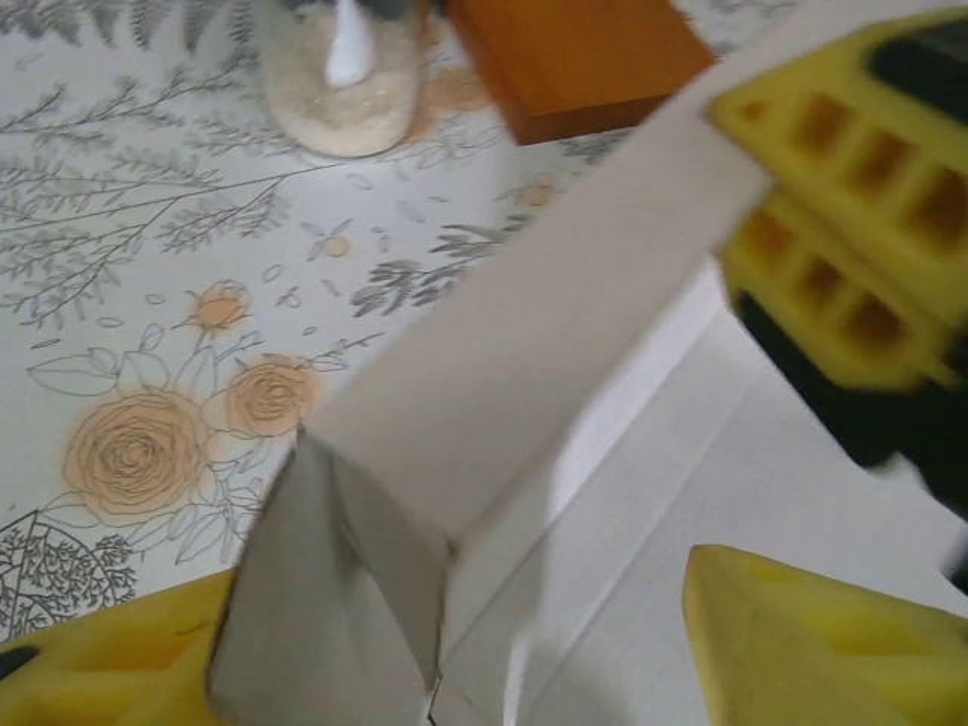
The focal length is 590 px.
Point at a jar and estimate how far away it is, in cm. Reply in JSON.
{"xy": [338, 59], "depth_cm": 22.3}
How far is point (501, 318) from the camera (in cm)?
7.7
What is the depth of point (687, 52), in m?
0.30
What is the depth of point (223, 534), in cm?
17.5
